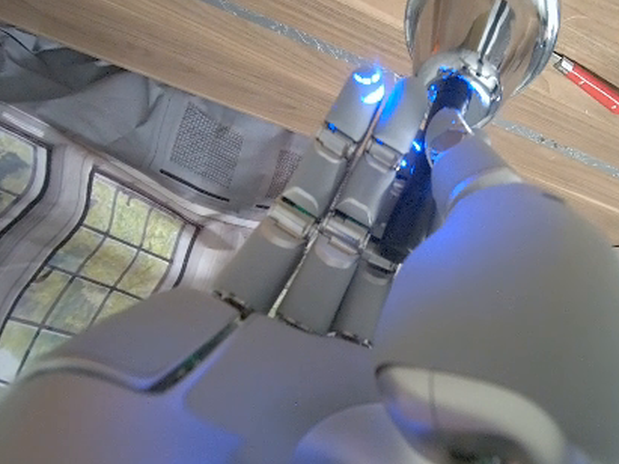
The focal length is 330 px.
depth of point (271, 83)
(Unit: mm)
558 millimetres
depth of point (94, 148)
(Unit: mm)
630 millimetres
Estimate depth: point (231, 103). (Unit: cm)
66.7 centimetres
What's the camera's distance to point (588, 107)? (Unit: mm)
356 millimetres
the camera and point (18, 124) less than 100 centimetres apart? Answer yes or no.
yes
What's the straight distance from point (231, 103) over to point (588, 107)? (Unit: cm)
56.6 centimetres
